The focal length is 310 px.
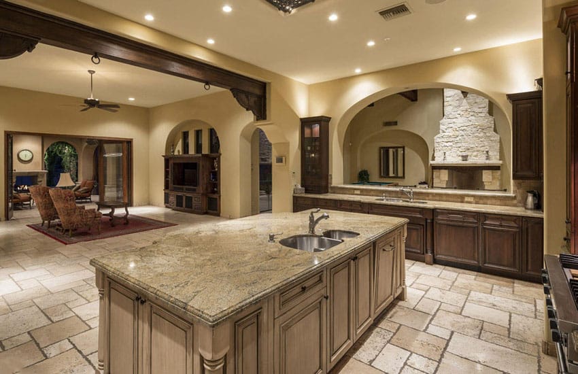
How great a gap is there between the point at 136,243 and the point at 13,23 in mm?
3752

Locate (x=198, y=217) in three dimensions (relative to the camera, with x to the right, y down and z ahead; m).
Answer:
(-2.50, 0.85, 8.58)

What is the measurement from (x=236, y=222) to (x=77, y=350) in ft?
5.41

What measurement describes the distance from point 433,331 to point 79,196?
11.9 m

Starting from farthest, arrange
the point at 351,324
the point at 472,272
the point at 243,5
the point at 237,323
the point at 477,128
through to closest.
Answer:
the point at 477,128 > the point at 472,272 > the point at 243,5 > the point at 351,324 > the point at 237,323

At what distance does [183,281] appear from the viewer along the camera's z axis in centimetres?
160

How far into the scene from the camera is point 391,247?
296 cm

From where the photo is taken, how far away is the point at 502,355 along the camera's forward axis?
2.41m

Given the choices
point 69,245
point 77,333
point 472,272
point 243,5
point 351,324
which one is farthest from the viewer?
point 69,245

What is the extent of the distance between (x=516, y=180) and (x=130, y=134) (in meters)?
10.4

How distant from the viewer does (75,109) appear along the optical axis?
8.88m

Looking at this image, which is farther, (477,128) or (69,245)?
(477,128)

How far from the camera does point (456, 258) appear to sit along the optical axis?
175 inches

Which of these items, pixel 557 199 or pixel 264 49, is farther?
pixel 264 49

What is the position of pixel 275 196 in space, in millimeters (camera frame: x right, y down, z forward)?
(-291, 201, 6828)

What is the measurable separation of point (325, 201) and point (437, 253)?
6.93ft

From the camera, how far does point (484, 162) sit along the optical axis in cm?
825

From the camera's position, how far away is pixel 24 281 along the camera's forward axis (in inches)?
155

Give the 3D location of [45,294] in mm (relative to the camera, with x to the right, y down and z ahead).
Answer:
(-2762, 1225, 3537)

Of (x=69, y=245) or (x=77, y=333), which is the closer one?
(x=77, y=333)

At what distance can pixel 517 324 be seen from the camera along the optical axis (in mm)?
2902

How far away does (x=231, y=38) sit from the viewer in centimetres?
448

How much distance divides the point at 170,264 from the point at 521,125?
462 cm
